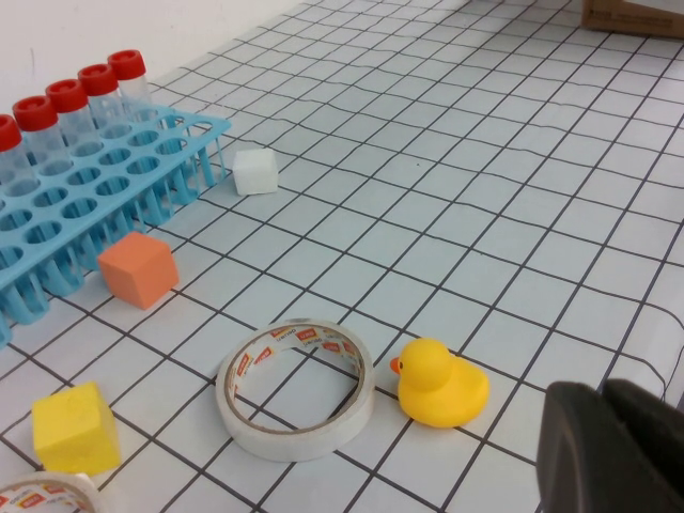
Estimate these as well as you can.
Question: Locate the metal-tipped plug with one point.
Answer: I can't see the metal-tipped plug here.

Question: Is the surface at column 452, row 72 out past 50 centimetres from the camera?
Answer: yes

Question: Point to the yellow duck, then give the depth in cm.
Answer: column 438, row 383, 36 centimetres

